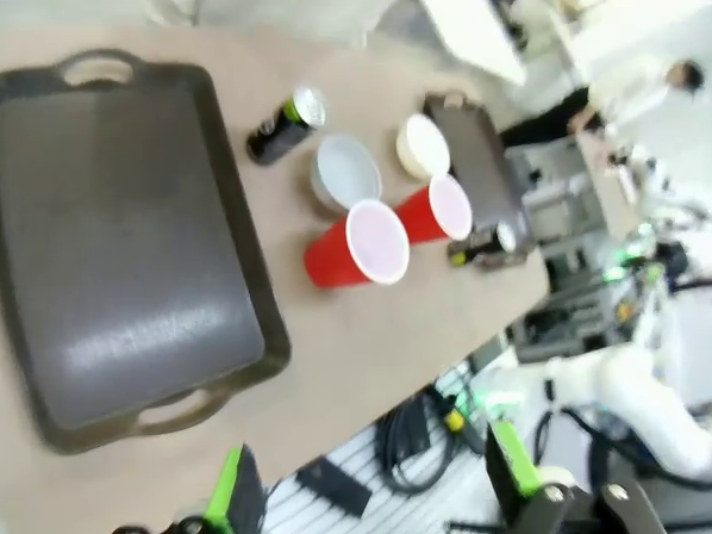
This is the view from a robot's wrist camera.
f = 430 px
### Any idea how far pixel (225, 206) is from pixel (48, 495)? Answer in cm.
36.2

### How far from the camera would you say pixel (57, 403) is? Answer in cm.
30.7

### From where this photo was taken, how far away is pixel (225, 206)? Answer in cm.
47.9

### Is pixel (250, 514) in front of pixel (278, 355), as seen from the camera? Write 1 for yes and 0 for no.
1

